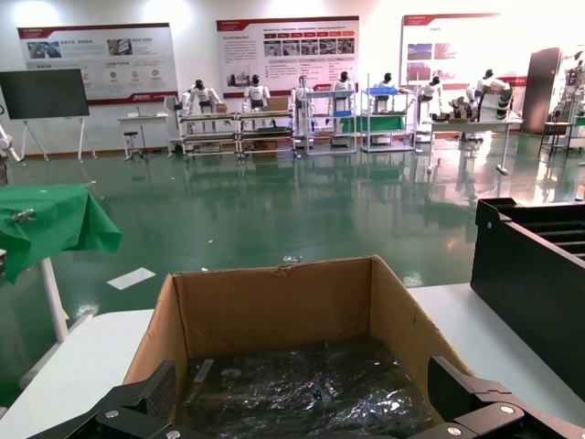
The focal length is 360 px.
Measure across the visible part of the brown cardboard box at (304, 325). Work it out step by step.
True size ~ 24.6 cm
Edges: (149, 324), (435, 326)
Size in pixels = sqrt((435 - 149)**2 + (326 - 324)**2) = 286 px
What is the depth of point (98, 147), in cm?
635.4
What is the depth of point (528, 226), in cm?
54.7
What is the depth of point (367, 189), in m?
4.18
